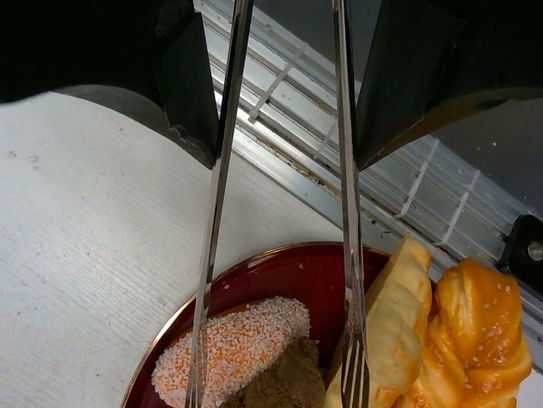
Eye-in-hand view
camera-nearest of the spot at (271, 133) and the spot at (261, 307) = The spot at (261, 307).
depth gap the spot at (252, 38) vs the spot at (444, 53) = 24.9 cm.
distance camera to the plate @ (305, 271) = 27.7 cm.
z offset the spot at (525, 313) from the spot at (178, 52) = 24.2 cm.
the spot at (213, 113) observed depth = 13.5 cm.
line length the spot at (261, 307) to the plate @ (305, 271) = 5.9 cm.
